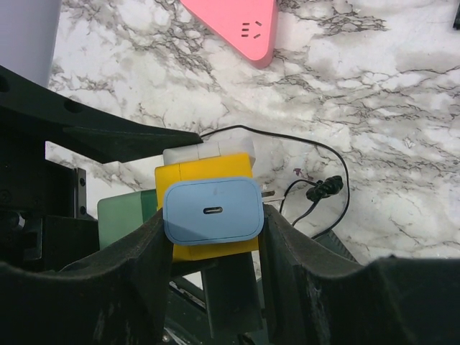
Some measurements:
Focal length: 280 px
(1) Planning a pinch grasp on the black plug at pixel (x=326, y=188): how wide is it? Give it in millimetres.
Solution: 19 millimeters.
(2) How long do you think the black plug at pixel (x=326, y=188) is? Give it in millimetres.
Solution: 43 millimeters.
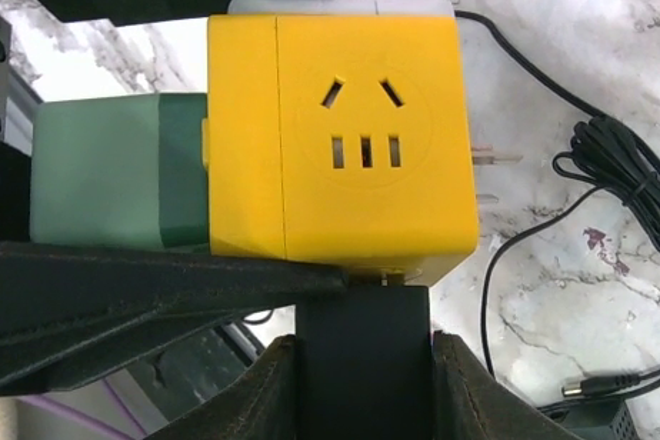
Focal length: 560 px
(3) Planning a pinch grasp on the yellow cube socket at pixel (x=339, y=143): how wide is it? Give it in millimetres.
Solution: 57 millimeters.
